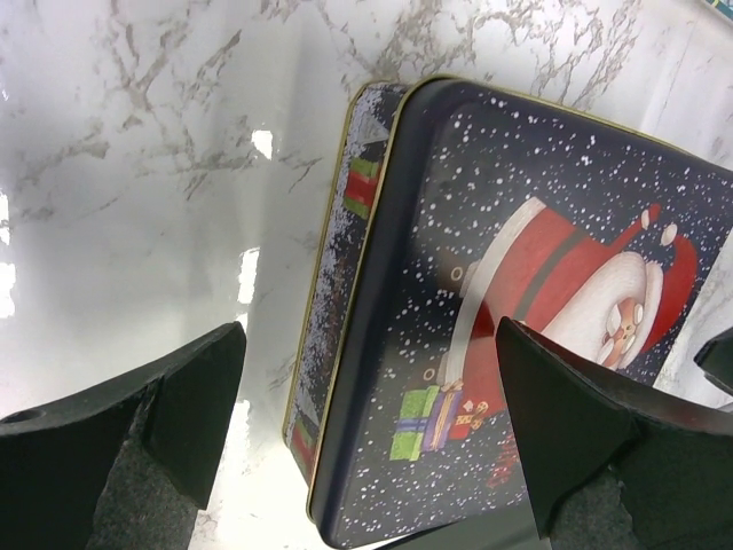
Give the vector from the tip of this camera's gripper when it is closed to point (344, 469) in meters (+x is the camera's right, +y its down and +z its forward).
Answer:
(-0.008, 0.047, 0.003)

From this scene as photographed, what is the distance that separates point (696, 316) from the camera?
0.40 metres

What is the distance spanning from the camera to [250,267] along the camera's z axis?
167 millimetres

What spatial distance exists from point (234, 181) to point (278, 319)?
5.9 centimetres

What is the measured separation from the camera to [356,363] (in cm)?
14.3

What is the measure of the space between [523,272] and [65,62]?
0.15 meters

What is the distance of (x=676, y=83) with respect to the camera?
0.827 ft

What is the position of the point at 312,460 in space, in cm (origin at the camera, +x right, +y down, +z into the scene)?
(-2.3, 6.9, 16.9)

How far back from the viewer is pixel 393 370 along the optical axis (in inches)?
5.61

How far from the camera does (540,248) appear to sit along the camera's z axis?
14.9cm

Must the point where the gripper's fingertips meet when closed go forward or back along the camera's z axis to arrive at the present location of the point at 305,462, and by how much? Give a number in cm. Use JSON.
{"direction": "forward", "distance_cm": 2.8}

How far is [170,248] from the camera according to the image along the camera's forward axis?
0.15m

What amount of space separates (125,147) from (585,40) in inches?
7.90

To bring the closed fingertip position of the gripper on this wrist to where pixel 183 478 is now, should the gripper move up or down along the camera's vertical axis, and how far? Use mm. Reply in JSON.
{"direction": "down", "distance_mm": 28}

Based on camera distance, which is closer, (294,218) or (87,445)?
(87,445)

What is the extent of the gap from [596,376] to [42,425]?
0.10 metres

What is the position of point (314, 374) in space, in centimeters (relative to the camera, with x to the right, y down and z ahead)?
(-2.3, 3.8, 17.5)

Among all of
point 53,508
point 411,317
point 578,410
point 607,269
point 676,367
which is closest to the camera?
point 53,508

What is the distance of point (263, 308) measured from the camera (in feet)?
0.58

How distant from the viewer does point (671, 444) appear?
62mm

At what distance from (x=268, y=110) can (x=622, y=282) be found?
147 mm

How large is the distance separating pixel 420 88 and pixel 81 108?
0.311 feet

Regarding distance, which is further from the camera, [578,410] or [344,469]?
[344,469]

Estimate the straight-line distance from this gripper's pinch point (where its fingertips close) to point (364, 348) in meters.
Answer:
0.01

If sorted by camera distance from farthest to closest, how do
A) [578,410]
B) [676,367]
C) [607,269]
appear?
[676,367]
[607,269]
[578,410]

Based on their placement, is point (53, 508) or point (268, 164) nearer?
point (53, 508)

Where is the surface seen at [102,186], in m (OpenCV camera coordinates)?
(-0.081, -0.027, 0.133)
